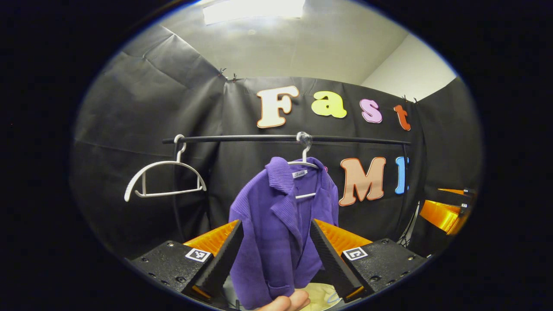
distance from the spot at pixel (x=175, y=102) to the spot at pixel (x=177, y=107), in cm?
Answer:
3.1 cm
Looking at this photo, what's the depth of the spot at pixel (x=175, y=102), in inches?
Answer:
16.6 in
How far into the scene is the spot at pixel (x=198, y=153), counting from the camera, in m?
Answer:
0.586 m
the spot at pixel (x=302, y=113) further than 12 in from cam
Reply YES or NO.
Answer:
YES
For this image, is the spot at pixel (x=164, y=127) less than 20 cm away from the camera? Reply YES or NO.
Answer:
NO
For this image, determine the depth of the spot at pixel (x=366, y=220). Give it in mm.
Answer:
603 mm
